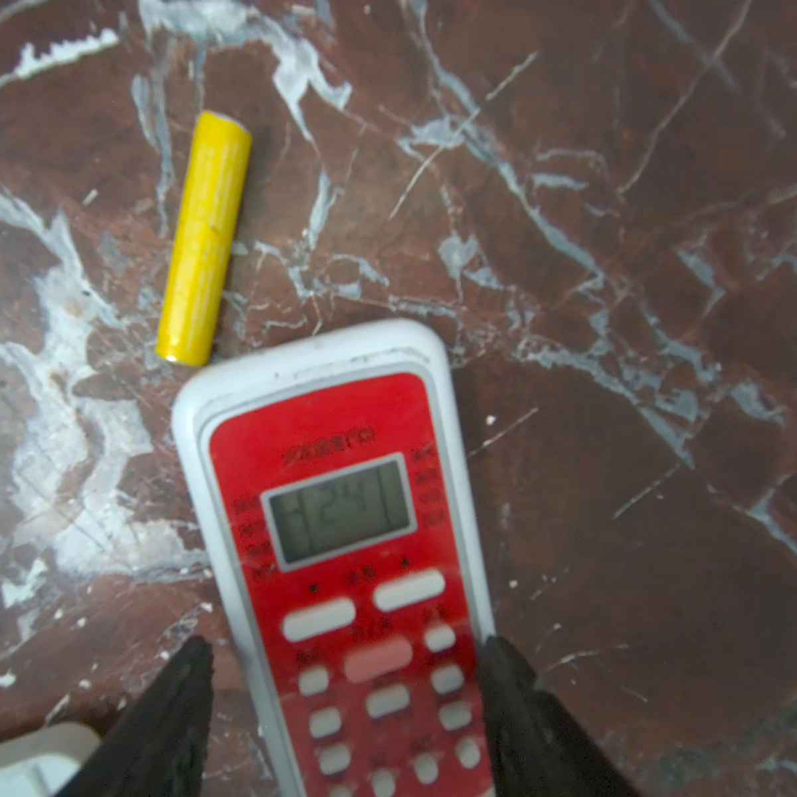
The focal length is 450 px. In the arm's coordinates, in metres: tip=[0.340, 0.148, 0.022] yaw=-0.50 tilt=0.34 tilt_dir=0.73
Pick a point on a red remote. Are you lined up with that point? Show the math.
Red remote: at (342, 608)
Going straight down, the gripper lands at: (334, 658)
Error right in the image ≈ 0.001 m
Error up in the image ≈ 0.012 m
Image right, in the arm's axes = (cos(yaw), sin(yaw)) = (cos(-0.50), sin(-0.50)) = (0.878, -0.479)
Image up, in the arm's axes = (-sin(yaw), cos(yaw)) = (0.479, 0.878)
Move = error right · image right + error up · image up = 0.001 · (0.878, -0.479) + 0.012 · (0.479, 0.878) = (0.007, 0.010) m
Goal = tip + move = (0.340, 0.148) + (0.007, 0.010) = (0.347, 0.158) m
Distance to move = √(0.007² + 0.010²) = 0.012 m
Lined up (within 0.02 m)? 0.012 < 0.02, so yes
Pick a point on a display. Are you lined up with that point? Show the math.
Display: at (339, 511)
Going straight down, the gripper lands at: (334, 658)
Error right in the image ≈ 0.000 m
Error up in the image ≈ 0.031 m
Image right, in the arm's axes = (cos(yaw), sin(yaw)) = (cos(-0.50), sin(-0.50)) = (0.878, -0.479)
Image up, in the arm's axes = (-sin(yaw), cos(yaw)) = (0.479, 0.878)
Move = error right · image right + error up · image up = 0.000 · (0.878, -0.479) + 0.031 · (0.479, 0.878) = (0.015, 0.027) m
Goal = tip + move = (0.340, 0.148) + (0.015, 0.027) = (0.355, 0.175) m
Distance to move = √(0.015² + 0.027²) = 0.031 m
Lined up (within 0.02 m)? 0.031 ≥ 0.02, so no
